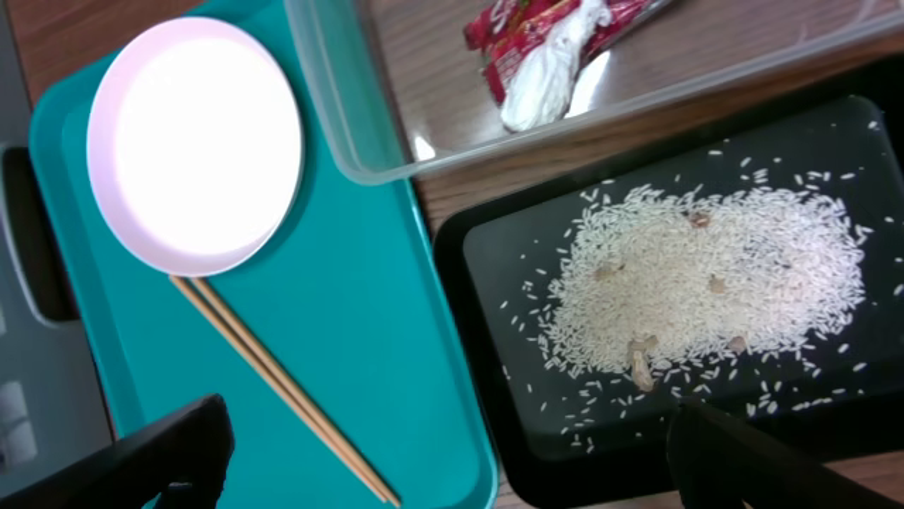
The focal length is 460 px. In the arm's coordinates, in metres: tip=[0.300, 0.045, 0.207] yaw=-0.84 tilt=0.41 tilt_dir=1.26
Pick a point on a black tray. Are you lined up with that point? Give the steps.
Black tray: at (849, 429)
Spot straight below the gripper: (519, 281)
Offset right in the image ≈ 0.187 m
Offset up in the image ≈ -0.075 m
Image right, in the arm's axes = (cos(yaw), sin(yaw)) = (cos(-0.84), sin(-0.84)) = (0.667, -0.745)
Image up, in the arm's axes = (-sin(yaw), cos(yaw)) = (0.745, 0.667)
Move = offset right * image right + offset up * image up = 0.187 * (0.667, -0.745) + (-0.075) * (0.745, 0.667) = (0.069, -0.189) m
New position = tip + move = (0.300, 0.045) + (0.069, -0.189) = (0.369, -0.144) m
Length of the move = sqrt(0.069^2 + (-0.189)^2) = 0.201 m
Lined up (within 0.02 m)? 0.201 >= 0.02, so no
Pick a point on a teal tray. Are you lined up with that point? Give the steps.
Teal tray: at (336, 297)
Spot straight below the gripper: (519, 281)
Offset right in the image ≈ -0.132 m
Offset up in the image ≈ -0.017 m
Image right, in the arm's axes = (cos(yaw), sin(yaw)) = (cos(-0.84), sin(-0.84)) = (0.667, -0.745)
Image up, in the arm's axes = (-sin(yaw), cos(yaw)) = (0.745, 0.667)
Move = offset right * image right + offset up * image up = -0.132 * (0.667, -0.745) + (-0.017) * (0.745, 0.667) = (-0.101, 0.087) m
New position = tip + move = (0.300, 0.045) + (-0.101, 0.087) = (0.199, 0.132) m
Length of the move = sqrt((-0.101)^2 + 0.087^2) = 0.133 m
Lined up (within 0.02 m)? 0.133 >= 0.02, so no
